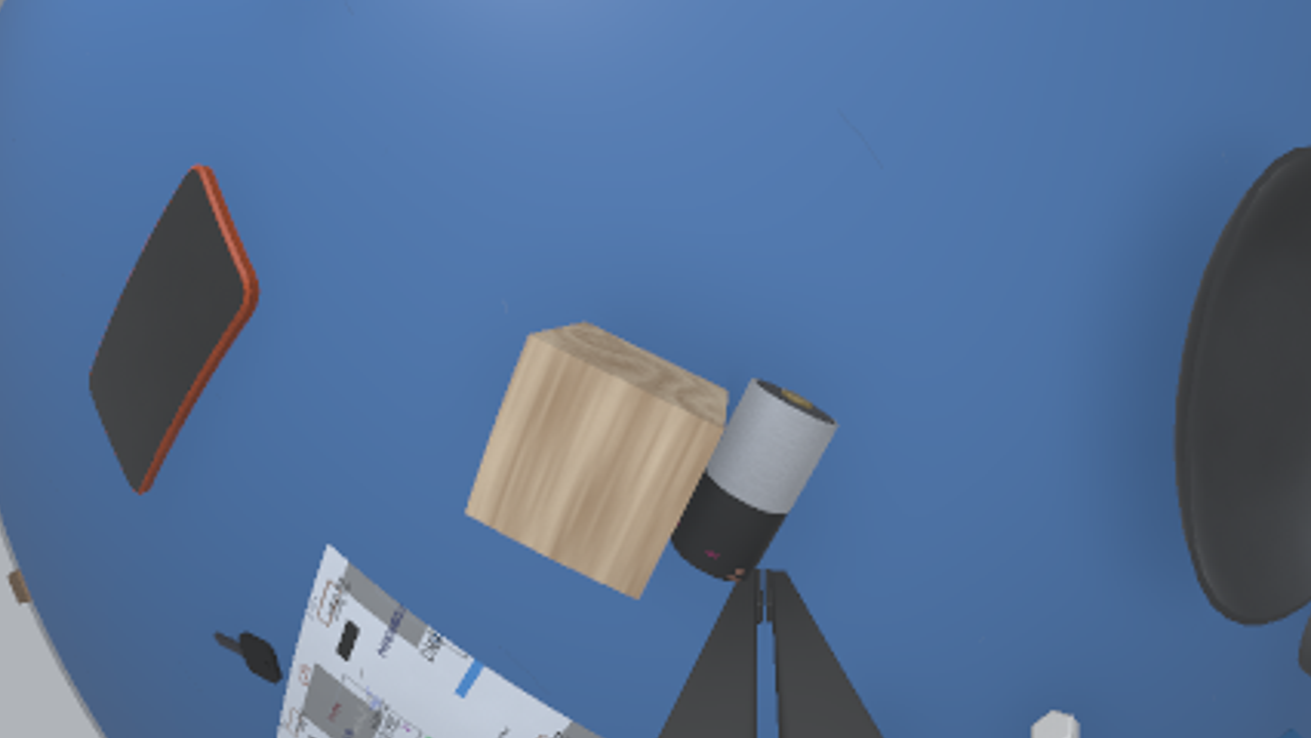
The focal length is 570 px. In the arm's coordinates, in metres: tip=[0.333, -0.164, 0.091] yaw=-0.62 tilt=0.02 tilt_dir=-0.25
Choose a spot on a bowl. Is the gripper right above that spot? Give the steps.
Bowl: at (1294, 385)
Going straight down, the gripper lands at: (762, 564)
Error right in the image ≈ 0.226 m
Error up in the image ≈ 0.056 m
Image right, in the arm's axes = (cos(yaw), sin(yaw)) = (cos(-0.62), sin(-0.62)) = (0.814, -0.581)
Image up, in the arm's axes = (-sin(yaw), cos(yaw)) = (0.581, 0.814)
Move = error right × image right + error up × image up = 0.226 × (0.814, -0.581) + 0.056 × (0.581, 0.814) = (0.216, -0.086) m
New position = tip + move = (0.333, -0.164) + (0.216, -0.086) = (0.549, -0.250) m
Distance to move = √(0.216² + (-0.086)²) = 0.232 m
Lined up (within 0.02 m)? 0.232 ≥ 0.02, so no
